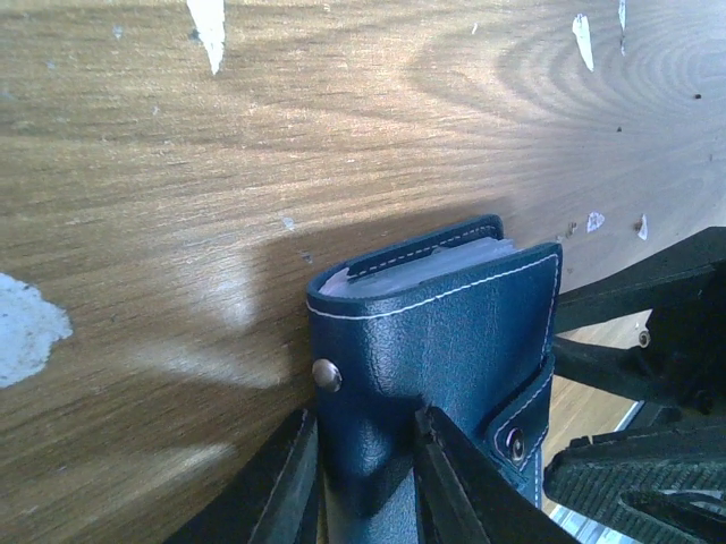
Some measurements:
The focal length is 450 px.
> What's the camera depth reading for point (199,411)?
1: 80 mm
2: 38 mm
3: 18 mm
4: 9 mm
1
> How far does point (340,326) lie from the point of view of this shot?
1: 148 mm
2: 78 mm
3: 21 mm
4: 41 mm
2
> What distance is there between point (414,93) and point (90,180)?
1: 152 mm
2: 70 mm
2
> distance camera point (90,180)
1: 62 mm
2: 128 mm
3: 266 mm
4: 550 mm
1
